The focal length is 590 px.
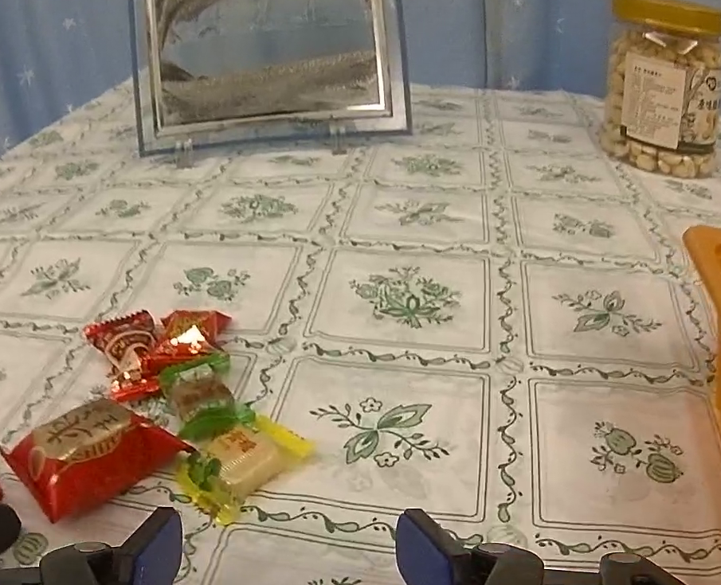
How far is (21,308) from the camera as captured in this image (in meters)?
0.299

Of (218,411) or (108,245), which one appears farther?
(108,245)

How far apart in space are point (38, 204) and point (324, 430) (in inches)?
13.16

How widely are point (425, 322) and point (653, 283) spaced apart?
0.426ft

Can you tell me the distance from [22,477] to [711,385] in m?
0.277

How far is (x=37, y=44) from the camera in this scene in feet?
2.385

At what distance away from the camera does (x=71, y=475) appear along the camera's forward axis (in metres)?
0.168

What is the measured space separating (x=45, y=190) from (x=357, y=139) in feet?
0.849

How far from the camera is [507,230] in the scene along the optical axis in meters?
0.339

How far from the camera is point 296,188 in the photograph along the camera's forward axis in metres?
0.398

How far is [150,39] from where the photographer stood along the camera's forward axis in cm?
43.5

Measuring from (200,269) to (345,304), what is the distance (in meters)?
0.087

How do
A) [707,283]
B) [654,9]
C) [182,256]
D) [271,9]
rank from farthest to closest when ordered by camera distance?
[271,9] > [654,9] > [182,256] > [707,283]

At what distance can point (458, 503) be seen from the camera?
0.617ft

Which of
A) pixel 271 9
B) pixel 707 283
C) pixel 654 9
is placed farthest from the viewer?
pixel 271 9

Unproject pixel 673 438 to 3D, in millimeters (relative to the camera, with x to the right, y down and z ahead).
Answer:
(123, 52, 205)

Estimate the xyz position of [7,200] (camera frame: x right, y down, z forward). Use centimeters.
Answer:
(-28.9, -8.6, 43.4)

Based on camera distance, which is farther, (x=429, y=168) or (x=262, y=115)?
(x=262, y=115)

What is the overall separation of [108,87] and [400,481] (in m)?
0.760

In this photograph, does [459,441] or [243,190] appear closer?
[459,441]

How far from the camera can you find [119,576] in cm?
8.1

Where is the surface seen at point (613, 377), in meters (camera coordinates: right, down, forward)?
(0.108, 0.033, 0.236)

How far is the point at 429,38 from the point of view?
632 millimetres
